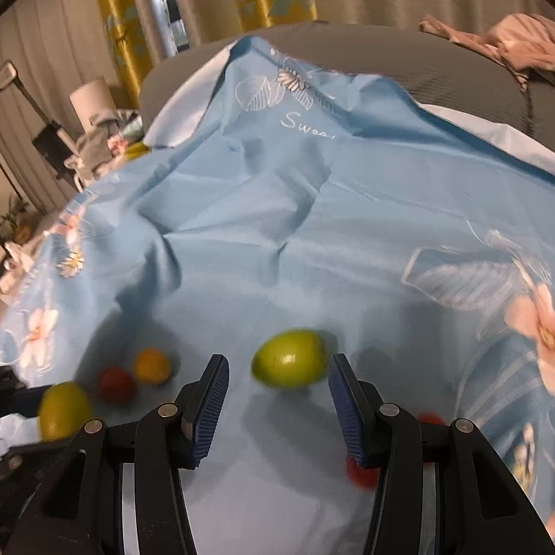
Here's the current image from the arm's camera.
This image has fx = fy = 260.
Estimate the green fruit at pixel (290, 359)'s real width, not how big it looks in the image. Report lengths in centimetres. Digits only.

4.0

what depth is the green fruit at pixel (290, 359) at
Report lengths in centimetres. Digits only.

13.1

